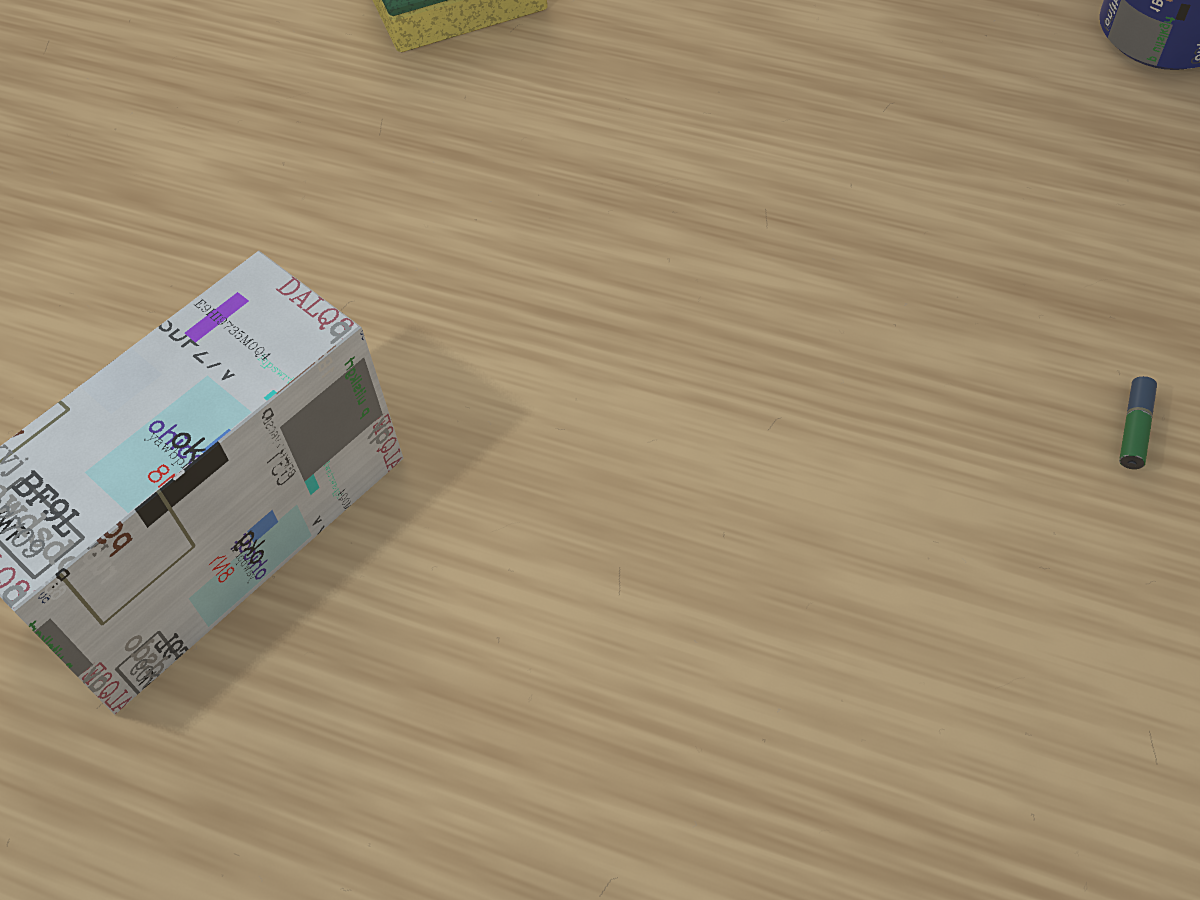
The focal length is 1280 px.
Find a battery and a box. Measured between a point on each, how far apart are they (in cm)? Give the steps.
Battery: pixel (1138, 423), depth ≈ 54.9 cm
Box: pixel (188, 475), depth ≈ 46.0 cm
Difference across the image ≈ 38.0 cm
Depth difference = 54.9 - 46.0 = 8.9 cm
Straight-line distance = sqrt(difference across the image^2 + depth difference^2) = sqrt(38.0^2 + 8.9^2) = 39.0 cm
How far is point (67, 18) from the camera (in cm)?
74.8
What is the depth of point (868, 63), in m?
0.697
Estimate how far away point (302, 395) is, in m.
0.485
